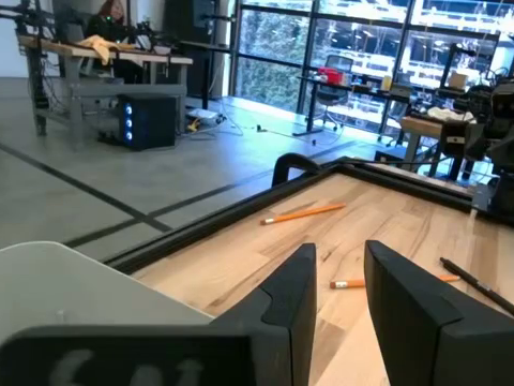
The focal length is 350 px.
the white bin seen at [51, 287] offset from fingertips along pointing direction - 5.2 inches.
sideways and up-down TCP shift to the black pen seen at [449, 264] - Right 7.4 inches / down 7.9 inches.
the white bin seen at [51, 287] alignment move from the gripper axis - Left 8.3 inches / down 4.1 inches.
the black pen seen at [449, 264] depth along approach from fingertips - 12.9 inches.
